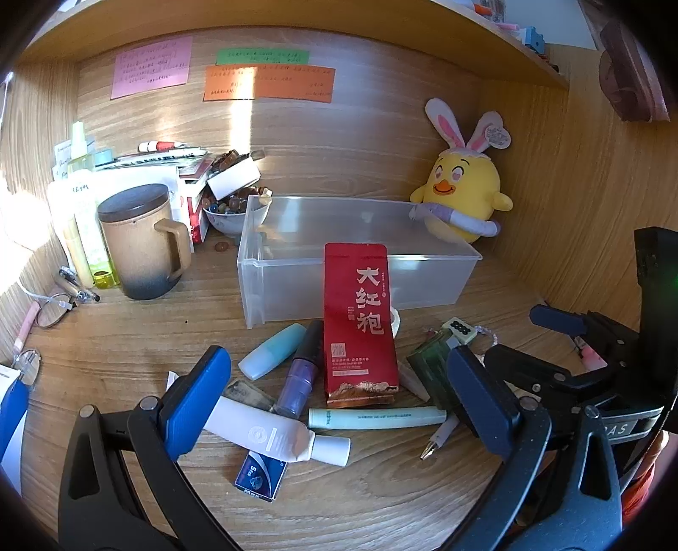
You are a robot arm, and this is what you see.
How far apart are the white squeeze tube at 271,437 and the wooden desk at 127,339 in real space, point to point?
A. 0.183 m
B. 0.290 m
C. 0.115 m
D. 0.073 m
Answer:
A
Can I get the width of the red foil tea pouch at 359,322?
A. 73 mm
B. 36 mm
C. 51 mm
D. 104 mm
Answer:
C
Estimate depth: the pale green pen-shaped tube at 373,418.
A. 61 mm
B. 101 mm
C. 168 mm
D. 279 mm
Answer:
C
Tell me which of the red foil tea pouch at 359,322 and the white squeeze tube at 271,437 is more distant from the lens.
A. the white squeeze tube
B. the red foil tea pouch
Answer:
B
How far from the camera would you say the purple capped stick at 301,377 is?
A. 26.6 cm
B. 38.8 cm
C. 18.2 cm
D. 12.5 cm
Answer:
C
